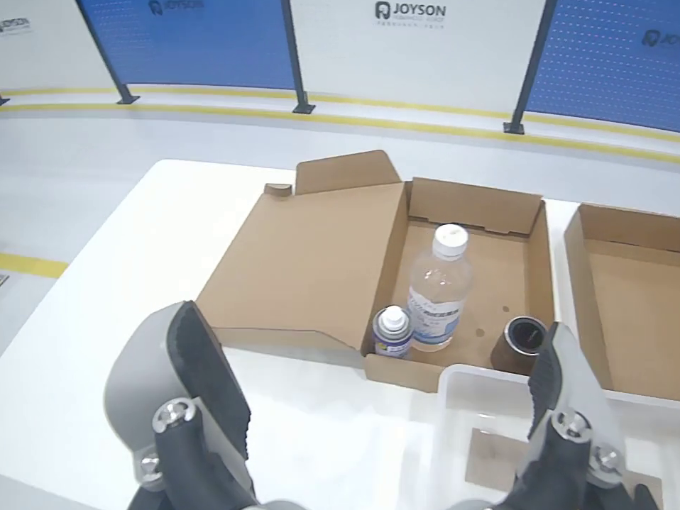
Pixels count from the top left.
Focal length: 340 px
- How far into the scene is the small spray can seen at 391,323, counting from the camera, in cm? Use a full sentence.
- Relative to the camera, the small spray can seen at 391,323 sits at a depth of 34.8 cm.
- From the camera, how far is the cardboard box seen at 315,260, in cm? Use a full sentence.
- The cardboard box seen at 315,260 sits 48.2 cm from the camera.
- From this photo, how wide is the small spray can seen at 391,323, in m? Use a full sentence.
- The width across the small spray can seen at 391,323 works out to 0.041 m.
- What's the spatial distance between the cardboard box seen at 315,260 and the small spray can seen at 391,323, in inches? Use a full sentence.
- From the cardboard box seen at 315,260 to the small spray can seen at 391,323 it is 7.4 in.
